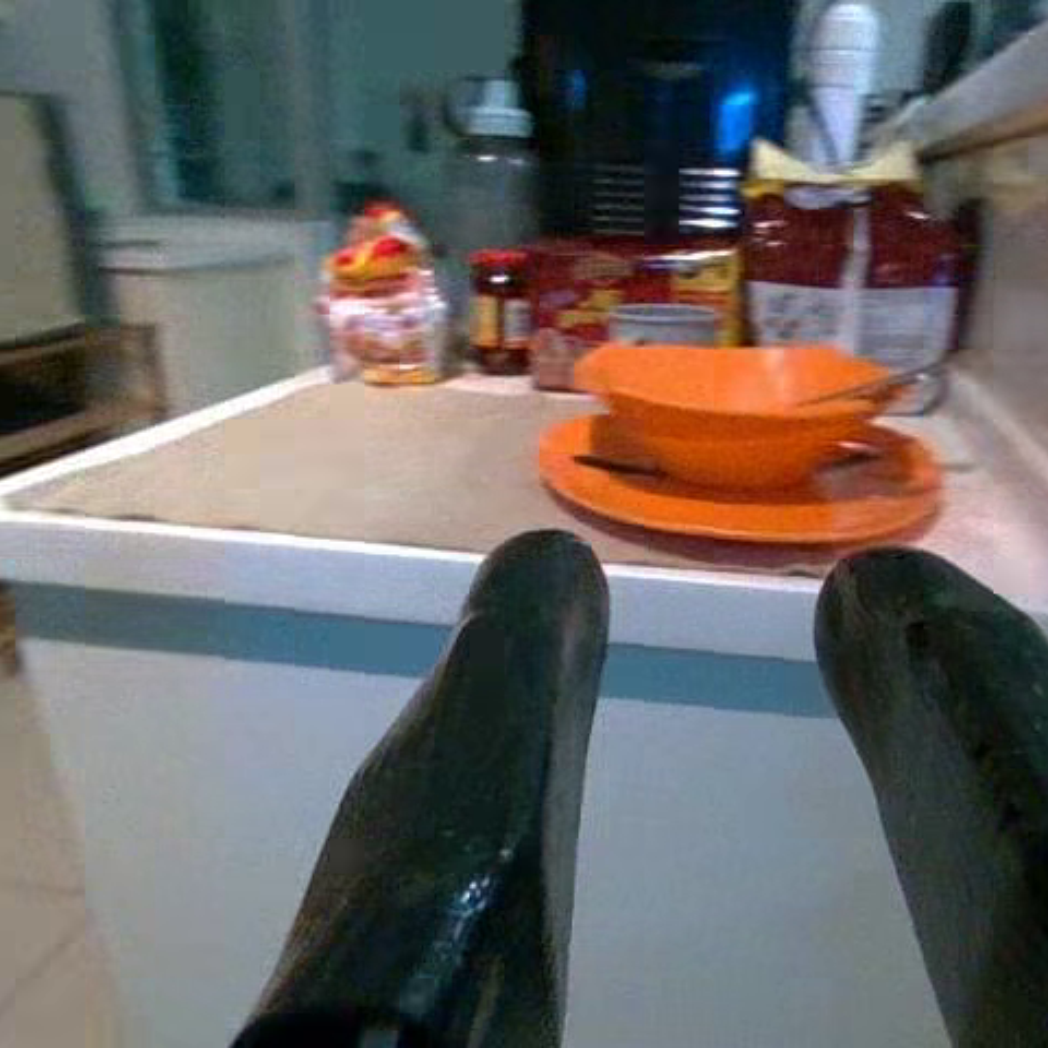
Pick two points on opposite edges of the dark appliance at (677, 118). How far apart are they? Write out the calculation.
Actual size ≈ 23.9 cm
Opposite edges: (536, 118), (784, 118)
Apparent size = 784 - 536 = 248 px
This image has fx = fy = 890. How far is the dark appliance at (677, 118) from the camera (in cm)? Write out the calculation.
Depth = focal length · actual size / apparent size = 890 · 23.9 / 248 = 85.8 cm
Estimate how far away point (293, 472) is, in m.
0.50
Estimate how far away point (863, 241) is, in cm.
64.0
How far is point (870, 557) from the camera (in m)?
0.09
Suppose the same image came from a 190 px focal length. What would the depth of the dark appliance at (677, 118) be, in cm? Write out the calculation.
Depth = focal length · actual size / apparent size = 190 · 23.9 / 248 = 18.3 cm
